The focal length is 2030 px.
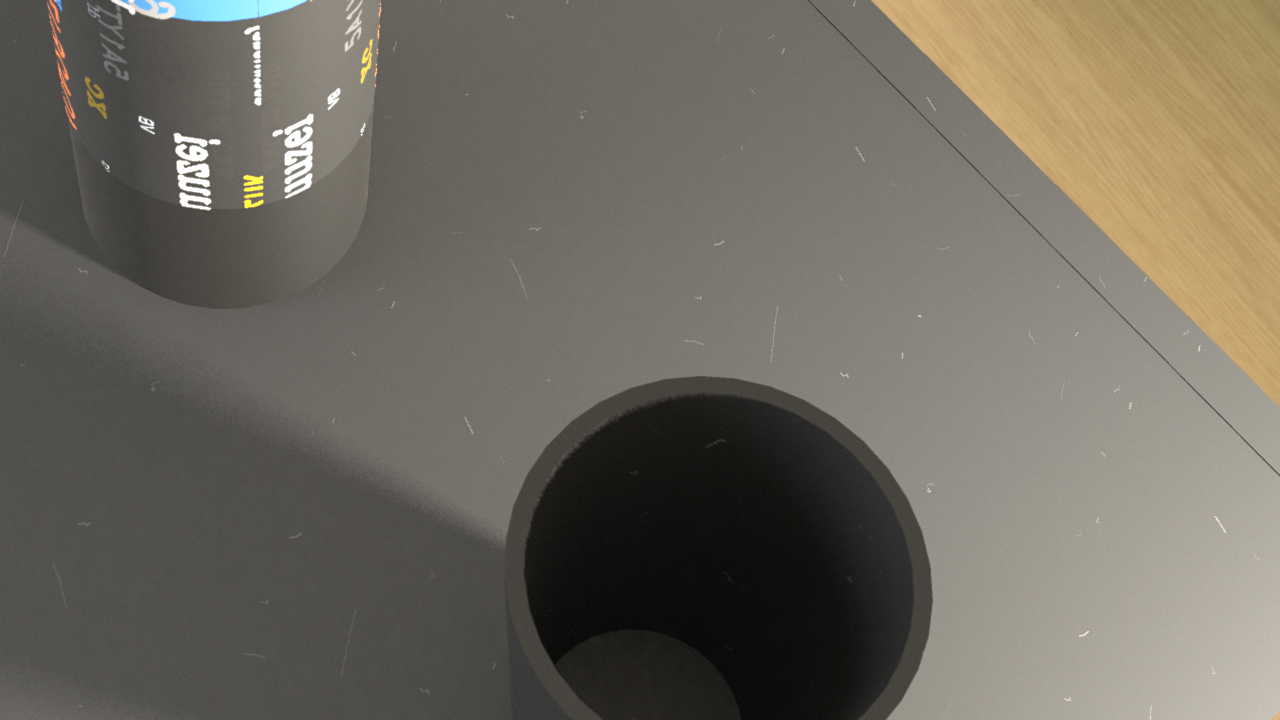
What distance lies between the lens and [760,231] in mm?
449

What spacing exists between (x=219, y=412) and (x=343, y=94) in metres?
0.076

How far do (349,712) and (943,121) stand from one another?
0.194 m

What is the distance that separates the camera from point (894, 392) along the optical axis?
435mm

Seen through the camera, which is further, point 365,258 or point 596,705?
point 365,258

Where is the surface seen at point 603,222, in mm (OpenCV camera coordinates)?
(-8, -30, 444)

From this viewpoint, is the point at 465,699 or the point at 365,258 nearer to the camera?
the point at 465,699

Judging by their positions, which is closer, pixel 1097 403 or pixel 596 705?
pixel 596 705

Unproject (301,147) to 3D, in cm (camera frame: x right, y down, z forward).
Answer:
(-6.3, -3.9, 37.6)

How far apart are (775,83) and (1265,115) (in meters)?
1.486

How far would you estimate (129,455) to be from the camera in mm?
402

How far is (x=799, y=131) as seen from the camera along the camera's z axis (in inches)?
18.21

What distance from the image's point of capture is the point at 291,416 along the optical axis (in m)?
0.411

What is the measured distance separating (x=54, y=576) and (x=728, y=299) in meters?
0.151

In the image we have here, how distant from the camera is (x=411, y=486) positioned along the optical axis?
0.409 meters

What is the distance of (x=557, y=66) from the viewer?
0.460 m

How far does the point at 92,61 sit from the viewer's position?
353 mm

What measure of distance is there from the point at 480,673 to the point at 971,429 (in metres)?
0.119

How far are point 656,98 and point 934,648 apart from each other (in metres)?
0.140

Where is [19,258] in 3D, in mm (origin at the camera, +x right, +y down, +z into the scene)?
(-128, -21, 418)

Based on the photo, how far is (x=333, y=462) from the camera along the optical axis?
1.340 feet
